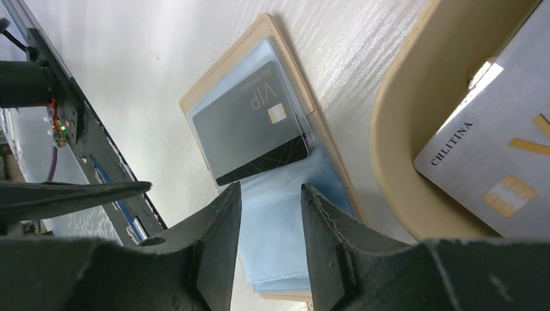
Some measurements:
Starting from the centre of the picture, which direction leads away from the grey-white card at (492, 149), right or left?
left
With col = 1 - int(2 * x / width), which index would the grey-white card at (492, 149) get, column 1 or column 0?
column 0
